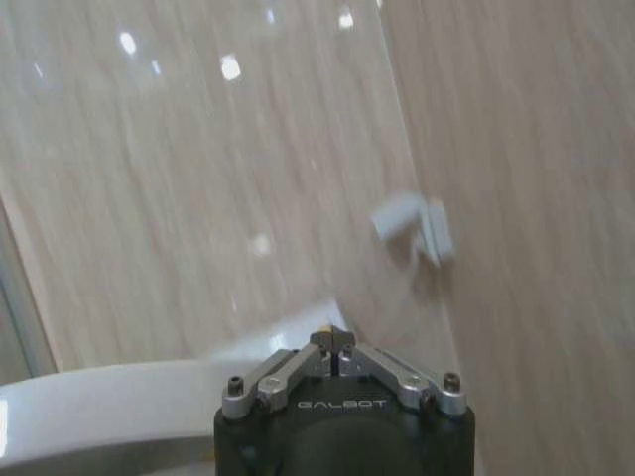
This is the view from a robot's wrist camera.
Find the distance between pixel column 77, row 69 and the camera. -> It's 0.78 meters away.
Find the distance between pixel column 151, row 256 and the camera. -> It's 0.80 meters away.
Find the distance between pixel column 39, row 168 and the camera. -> It's 0.78 meters away.
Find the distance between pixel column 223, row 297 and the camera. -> It's 0.80 meters away.
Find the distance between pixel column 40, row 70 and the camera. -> It's 0.78 meters away.
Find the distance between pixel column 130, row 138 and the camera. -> It's 0.78 meters away.
